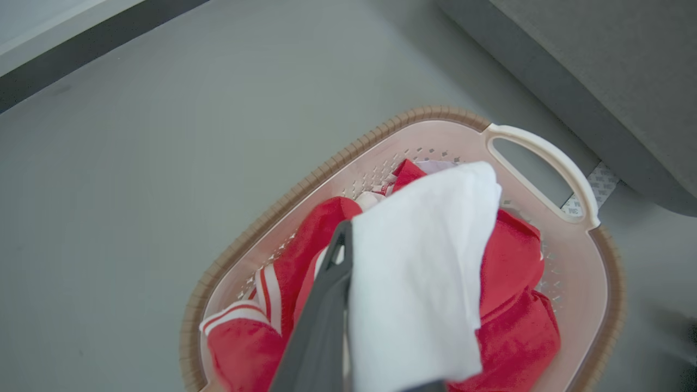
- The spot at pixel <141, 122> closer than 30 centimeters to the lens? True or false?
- False.
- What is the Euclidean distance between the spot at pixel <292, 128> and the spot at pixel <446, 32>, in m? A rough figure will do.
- Approximately 0.32 meters.
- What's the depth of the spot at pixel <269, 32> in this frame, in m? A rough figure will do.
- Approximately 0.44 meters.
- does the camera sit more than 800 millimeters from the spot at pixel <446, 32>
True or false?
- False.
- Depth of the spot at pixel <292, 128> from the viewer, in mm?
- Approximately 389 millimeters.
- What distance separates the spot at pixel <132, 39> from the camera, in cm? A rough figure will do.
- Approximately 41 centimeters.
